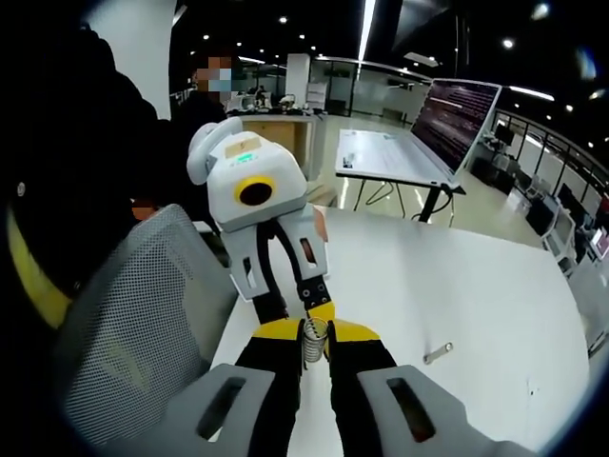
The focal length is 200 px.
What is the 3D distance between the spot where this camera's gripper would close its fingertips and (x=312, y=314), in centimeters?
2.0

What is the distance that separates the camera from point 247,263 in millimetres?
160

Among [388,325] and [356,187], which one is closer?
[388,325]

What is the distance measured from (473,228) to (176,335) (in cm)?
276.1

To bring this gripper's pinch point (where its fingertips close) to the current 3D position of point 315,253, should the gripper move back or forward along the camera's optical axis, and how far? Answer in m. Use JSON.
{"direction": "forward", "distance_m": 0.037}

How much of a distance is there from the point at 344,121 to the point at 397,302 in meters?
5.605

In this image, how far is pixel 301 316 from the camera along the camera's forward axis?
27.7 centimetres

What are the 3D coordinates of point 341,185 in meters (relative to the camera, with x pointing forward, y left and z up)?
(2.392, -0.348, 0.576)

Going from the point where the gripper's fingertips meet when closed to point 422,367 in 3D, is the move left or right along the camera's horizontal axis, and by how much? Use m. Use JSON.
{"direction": "right", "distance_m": 0.154}

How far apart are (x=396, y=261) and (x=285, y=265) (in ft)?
0.698

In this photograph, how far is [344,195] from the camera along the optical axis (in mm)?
2206

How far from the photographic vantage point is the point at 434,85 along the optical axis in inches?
16.33

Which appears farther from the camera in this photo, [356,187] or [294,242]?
[356,187]

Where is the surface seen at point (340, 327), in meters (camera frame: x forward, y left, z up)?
(0.099, -0.015, -0.051)

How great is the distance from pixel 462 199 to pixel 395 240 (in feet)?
9.883

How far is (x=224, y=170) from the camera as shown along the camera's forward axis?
0.111 m

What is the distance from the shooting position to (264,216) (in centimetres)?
15.8

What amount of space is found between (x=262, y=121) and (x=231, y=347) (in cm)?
205.1

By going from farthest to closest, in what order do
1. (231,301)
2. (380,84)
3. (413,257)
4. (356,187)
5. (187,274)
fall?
1. (380,84)
2. (356,187)
3. (413,257)
4. (231,301)
5. (187,274)

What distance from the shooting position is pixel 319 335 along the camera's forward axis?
116 mm

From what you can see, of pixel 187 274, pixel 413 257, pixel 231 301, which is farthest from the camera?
pixel 413 257

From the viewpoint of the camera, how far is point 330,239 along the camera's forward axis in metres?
0.408

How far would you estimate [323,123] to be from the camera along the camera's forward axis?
2.019 meters

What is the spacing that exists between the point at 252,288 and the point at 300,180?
0.298 feet

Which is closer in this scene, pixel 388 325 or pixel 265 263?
pixel 265 263

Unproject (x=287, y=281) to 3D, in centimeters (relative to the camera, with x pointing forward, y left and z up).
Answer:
(32.5, 4.1, -8.1)

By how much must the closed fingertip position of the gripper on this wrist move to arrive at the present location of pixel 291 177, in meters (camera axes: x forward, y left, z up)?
(0.007, 0.018, 0.099)
